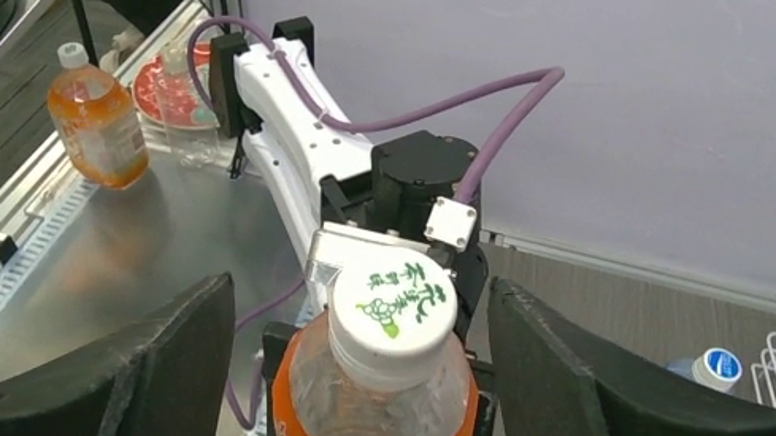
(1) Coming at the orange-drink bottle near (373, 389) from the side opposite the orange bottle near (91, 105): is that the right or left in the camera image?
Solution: Right
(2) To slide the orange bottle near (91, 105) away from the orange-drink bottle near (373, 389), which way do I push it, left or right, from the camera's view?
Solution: Left
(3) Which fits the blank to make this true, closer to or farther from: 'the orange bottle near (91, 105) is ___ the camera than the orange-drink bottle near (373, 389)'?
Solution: Farther from
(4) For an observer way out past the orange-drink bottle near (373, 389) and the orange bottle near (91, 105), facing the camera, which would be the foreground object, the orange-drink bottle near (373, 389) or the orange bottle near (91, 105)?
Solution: The orange bottle
